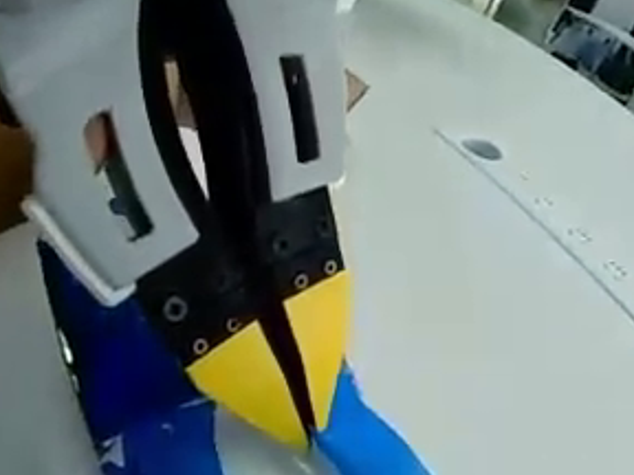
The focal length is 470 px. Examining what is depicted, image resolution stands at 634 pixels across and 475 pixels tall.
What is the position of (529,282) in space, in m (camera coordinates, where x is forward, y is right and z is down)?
(0.290, 0.143, 0.028)

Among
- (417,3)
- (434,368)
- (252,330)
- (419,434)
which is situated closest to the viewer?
(252,330)

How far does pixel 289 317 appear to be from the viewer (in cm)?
11.0

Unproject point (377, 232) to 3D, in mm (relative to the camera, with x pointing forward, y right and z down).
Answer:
(299, 39, -3)

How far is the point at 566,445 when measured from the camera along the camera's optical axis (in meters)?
0.196

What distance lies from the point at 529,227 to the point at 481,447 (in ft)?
0.678

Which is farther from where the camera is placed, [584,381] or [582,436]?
[584,381]

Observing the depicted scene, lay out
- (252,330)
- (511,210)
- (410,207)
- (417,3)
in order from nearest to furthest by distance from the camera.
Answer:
(252,330), (410,207), (511,210), (417,3)

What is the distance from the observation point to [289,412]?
4.49 inches

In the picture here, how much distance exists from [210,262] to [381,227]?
0.216m

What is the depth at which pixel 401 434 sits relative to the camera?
194 millimetres

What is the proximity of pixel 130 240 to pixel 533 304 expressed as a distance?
259 mm

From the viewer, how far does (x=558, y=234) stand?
34.2cm

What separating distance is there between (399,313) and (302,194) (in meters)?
0.157

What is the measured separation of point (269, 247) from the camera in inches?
4.18

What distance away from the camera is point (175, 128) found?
9.7 centimetres

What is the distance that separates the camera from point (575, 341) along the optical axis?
0.255 meters

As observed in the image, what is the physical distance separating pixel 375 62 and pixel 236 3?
0.492 m

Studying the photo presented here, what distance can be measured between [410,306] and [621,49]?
443.6cm

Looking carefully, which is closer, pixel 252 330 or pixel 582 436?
pixel 252 330

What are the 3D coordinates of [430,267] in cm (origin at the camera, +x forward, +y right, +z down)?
(28.2, 7.0, 1.8)

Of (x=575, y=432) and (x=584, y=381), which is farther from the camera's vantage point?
(x=584, y=381)

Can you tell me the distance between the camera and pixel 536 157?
1.457ft
